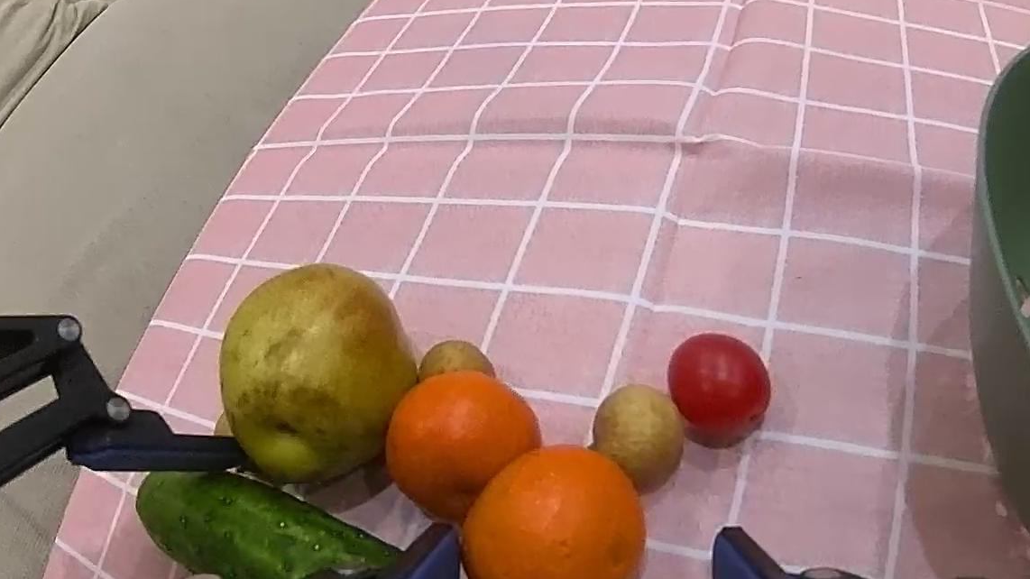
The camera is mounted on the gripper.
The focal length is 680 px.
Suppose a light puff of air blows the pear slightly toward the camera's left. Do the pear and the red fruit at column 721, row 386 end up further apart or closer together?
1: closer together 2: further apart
2

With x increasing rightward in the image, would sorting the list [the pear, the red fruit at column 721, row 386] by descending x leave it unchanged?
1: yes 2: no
2

